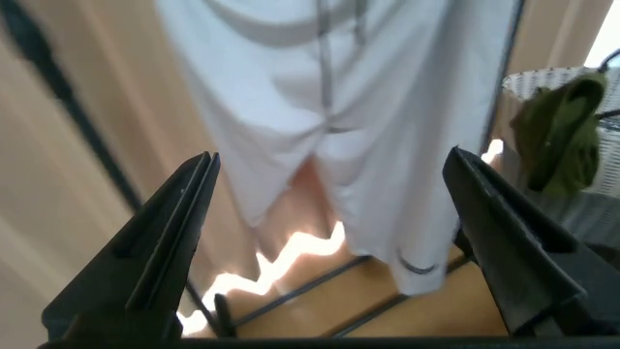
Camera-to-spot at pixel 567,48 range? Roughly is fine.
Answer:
approximately 95 centimeters
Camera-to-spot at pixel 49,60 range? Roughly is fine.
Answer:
approximately 32 centimeters
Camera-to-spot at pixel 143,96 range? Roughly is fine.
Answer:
approximately 53 centimeters
